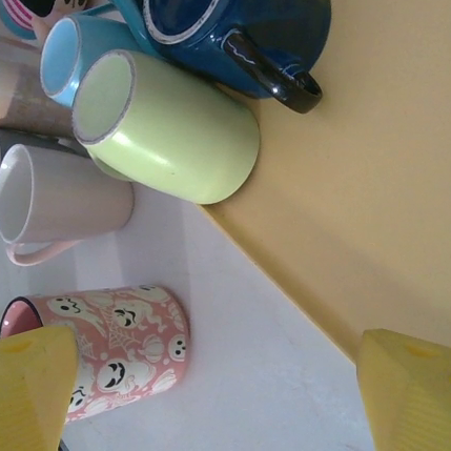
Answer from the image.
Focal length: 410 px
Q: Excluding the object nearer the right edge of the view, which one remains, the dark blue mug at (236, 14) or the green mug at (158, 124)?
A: the green mug
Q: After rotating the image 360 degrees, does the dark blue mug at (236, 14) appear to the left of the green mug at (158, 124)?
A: no
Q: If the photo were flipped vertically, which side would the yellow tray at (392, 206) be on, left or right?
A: right
